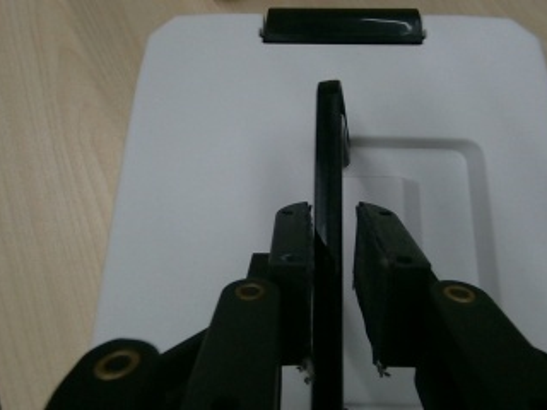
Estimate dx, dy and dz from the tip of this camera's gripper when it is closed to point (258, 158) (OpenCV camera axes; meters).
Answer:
(-0.021, -0.026, 0.043)

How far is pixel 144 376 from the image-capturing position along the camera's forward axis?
2.14 inches

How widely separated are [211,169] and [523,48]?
0.150m

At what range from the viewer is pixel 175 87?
0.545 feet

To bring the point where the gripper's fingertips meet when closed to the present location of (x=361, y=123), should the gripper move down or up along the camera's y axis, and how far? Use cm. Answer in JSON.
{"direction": "up", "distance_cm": 4.1}

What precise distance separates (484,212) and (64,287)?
0.183 meters

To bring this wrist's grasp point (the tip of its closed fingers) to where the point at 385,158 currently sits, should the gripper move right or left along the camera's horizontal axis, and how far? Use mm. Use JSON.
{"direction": "right", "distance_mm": 33}

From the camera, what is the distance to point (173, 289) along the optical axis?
0.143 m

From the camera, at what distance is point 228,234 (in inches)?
5.80

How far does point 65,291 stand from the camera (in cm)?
16.9

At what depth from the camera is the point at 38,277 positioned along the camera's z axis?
172 mm

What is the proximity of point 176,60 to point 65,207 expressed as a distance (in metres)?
0.086

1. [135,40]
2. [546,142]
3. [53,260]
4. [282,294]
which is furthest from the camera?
[135,40]

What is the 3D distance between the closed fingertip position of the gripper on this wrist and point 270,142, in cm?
5.8

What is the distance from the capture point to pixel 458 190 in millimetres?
152

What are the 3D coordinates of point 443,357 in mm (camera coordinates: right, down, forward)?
(28, 26, 60)

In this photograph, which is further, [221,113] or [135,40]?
[135,40]

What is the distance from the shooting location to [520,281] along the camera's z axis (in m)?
0.135

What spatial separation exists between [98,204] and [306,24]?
128 millimetres

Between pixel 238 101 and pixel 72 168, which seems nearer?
pixel 238 101

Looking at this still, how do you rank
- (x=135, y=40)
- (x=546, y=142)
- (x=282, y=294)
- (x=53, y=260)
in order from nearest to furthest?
(x=282, y=294)
(x=546, y=142)
(x=53, y=260)
(x=135, y=40)

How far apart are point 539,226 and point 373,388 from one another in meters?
0.094

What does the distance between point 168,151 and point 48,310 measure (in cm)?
8.8

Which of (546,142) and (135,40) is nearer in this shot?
(546,142)

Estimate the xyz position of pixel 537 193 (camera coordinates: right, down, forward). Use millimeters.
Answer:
(107, -5, 143)

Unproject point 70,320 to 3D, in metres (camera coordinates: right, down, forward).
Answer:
(-0.088, 0.050, 0.166)

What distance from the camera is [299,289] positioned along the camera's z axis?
74mm
